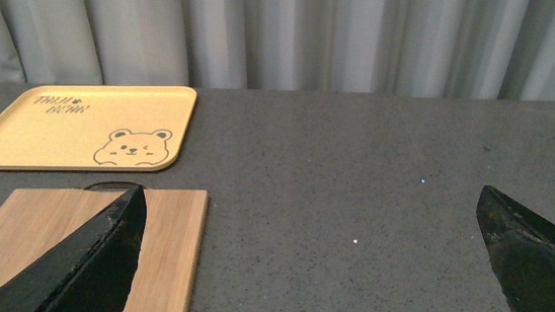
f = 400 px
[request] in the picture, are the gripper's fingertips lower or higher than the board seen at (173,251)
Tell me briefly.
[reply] In the picture, the gripper's fingertips appear higher than the board seen at (173,251).
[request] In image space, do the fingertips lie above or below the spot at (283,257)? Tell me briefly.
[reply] The fingertips appear above the spot at (283,257) in the image.
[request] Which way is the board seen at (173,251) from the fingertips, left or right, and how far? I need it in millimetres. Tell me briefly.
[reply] Close to 106 mm to the left.
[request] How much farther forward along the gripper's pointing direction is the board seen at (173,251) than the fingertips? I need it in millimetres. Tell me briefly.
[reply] About 201 mm.
